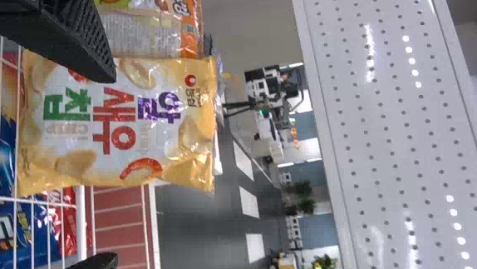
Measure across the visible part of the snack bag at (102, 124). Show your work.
Physical size ≈ 22.7 cm
Opposite edges: (22, 122), (215, 129)
Size in pixels = √((215 − 22)² + (129 − 122)²) = 193 px
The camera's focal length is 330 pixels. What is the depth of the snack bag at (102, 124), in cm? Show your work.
Distance from the camera = focal length × physical size / size in pixels = 330 × 22.7 / 193 = 38.8 cm
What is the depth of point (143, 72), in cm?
41.2
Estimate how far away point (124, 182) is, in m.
0.397
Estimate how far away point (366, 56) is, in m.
0.420
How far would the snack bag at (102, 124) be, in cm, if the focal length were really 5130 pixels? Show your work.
Distance from the camera = focal length × physical size / size in pixels = 5130 × 22.7 / 193 = 603.4 cm
